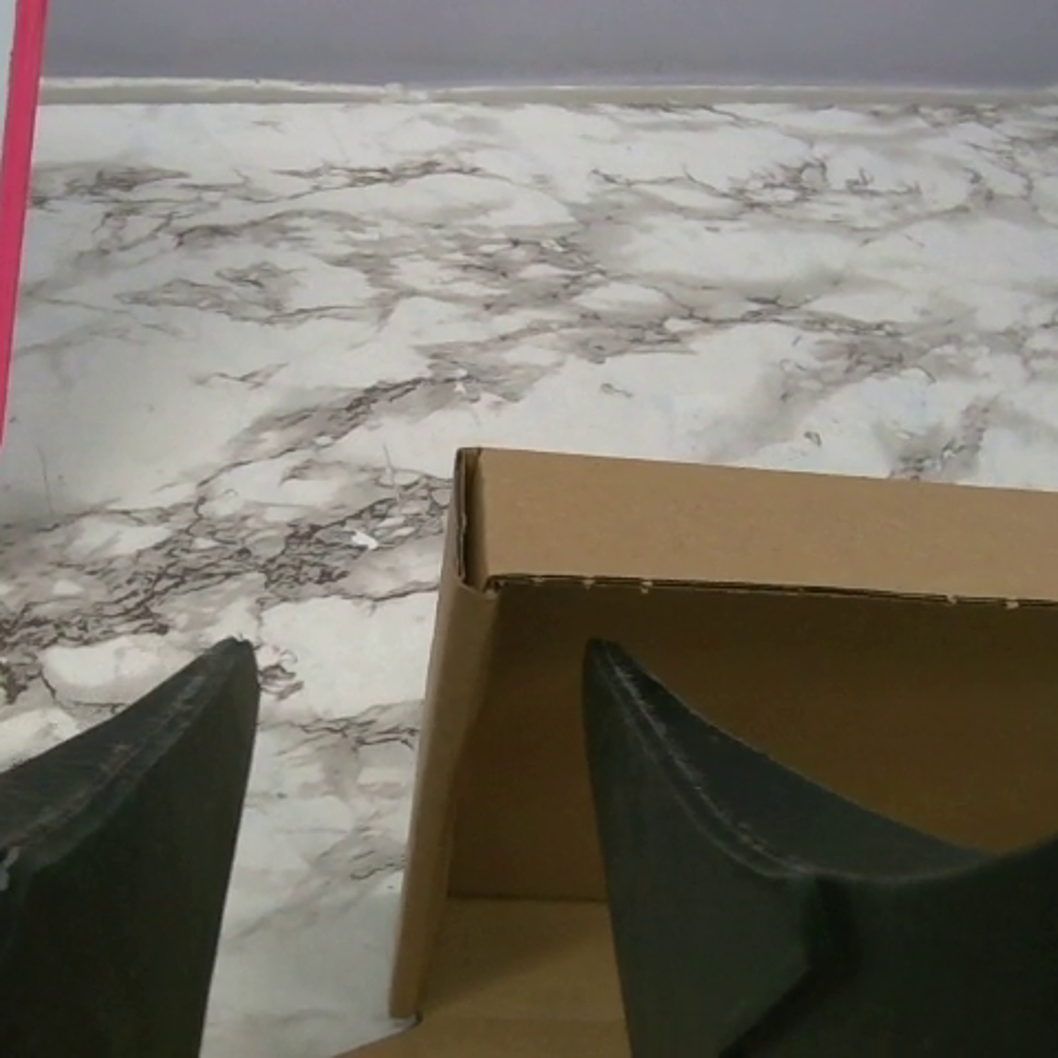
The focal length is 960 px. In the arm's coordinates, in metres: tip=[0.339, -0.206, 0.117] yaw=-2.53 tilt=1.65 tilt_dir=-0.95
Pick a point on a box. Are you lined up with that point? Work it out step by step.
Box: pixel (1028, 662)
Spot straight below the gripper: (363, 929)
Gap right in the image ≈ 0.104 m
Gap up in the image ≈ 0.006 m
Image right, in the arm's axes = (cos(yaw), sin(yaw)) = (cos(-2.53), sin(-2.53)) = (-0.819, -0.574)
Image up, in the arm's axes = (-sin(yaw), cos(yaw)) = (0.574, -0.819)
Move = gap right * image right + gap up * image up = 0.104 * (-0.819, -0.574) + 0.006 * (0.574, -0.819) = (-0.082, -0.065) m
New position = tip + move = (0.339, -0.206) + (-0.082, -0.065) = (0.257, -0.271) m
Distance to move = sqrt((-0.082)^2 + (-0.065)^2) = 0.105 m
Lined up (within 0.02 m)? 0.105 >= 0.02, so no
